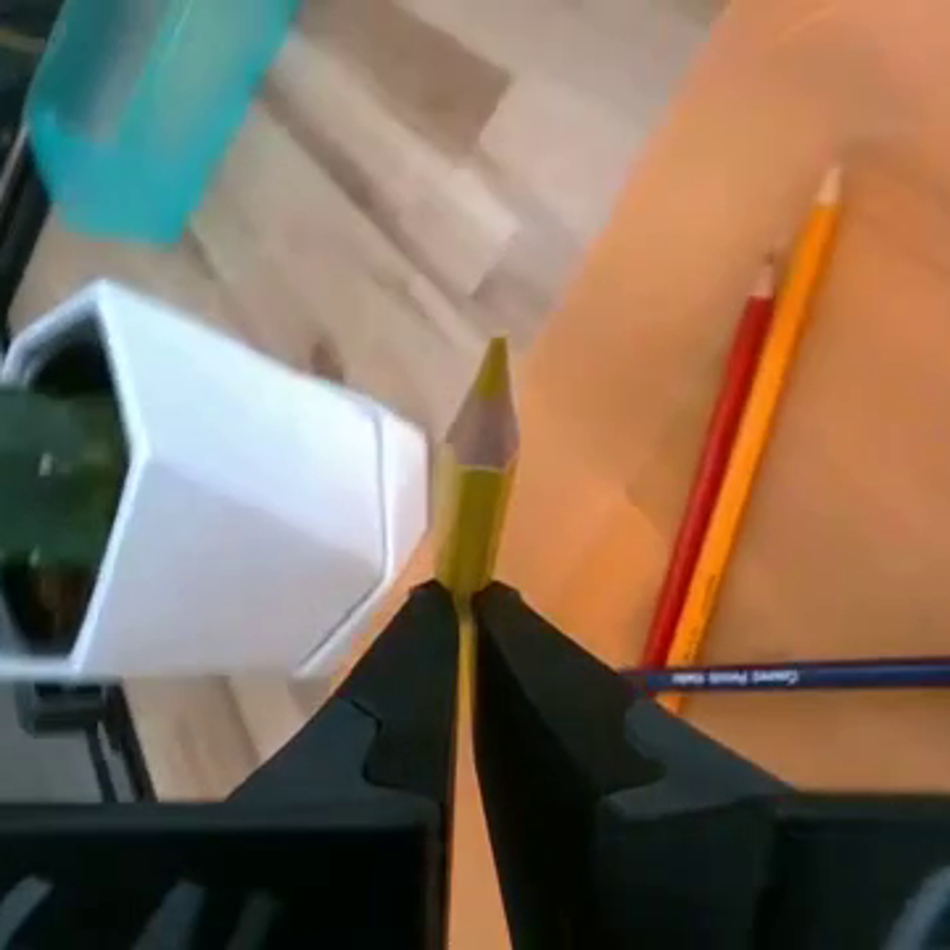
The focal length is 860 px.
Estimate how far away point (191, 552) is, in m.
0.266
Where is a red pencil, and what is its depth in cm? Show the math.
Pixel: (761, 302)
Edges: (651, 667), (771, 265)
Apparent size = √((771 - 651)² + (667 - 265)²) = 420 px
Actual size ≈ 12.5 cm
Depth = focal length · actual size / apparent size = 860 · 12.5 / 420 = 25.6 cm
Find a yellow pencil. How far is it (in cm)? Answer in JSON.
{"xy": [808, 259], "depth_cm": 24.2}
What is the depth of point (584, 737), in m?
0.067
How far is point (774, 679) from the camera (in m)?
0.232
